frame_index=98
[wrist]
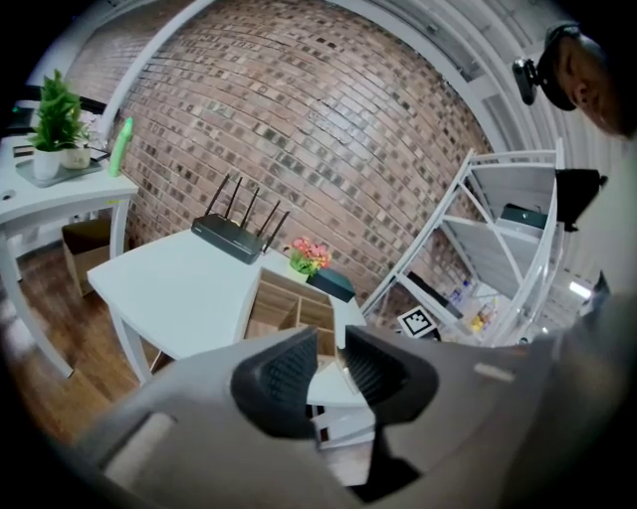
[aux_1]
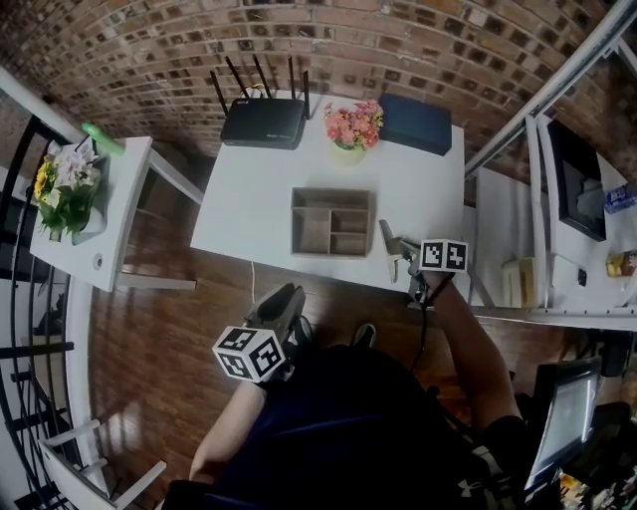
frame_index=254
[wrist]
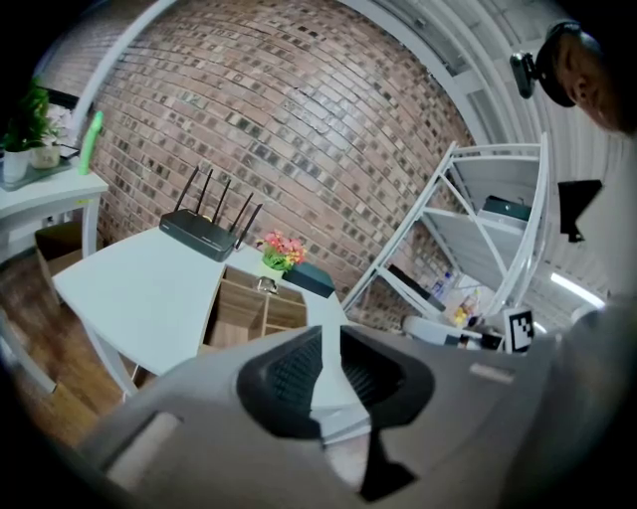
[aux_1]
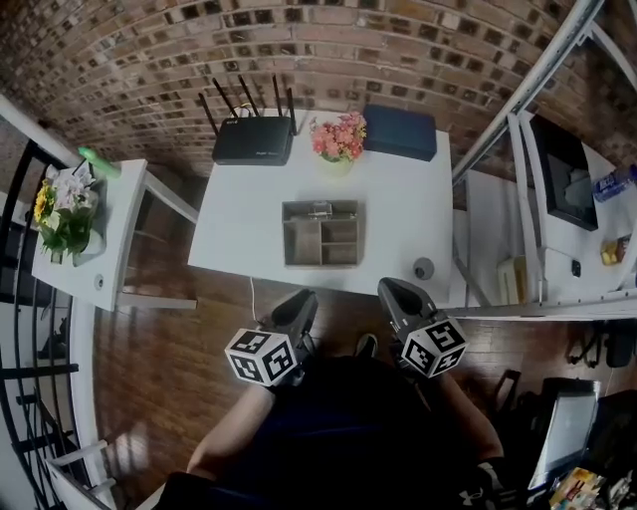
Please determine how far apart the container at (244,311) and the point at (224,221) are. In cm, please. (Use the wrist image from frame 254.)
50.5 centimetres
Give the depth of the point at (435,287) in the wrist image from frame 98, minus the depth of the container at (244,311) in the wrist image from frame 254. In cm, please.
66.7 centimetres
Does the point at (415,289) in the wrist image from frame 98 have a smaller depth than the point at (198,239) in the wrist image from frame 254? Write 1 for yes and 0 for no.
0
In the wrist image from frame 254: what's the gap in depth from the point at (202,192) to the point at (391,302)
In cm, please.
55.4 centimetres
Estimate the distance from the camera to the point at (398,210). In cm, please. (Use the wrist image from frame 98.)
72.8 centimetres
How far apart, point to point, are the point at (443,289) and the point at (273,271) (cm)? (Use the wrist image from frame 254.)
91.7 centimetres
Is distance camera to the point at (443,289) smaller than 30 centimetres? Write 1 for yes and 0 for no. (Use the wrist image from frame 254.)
0
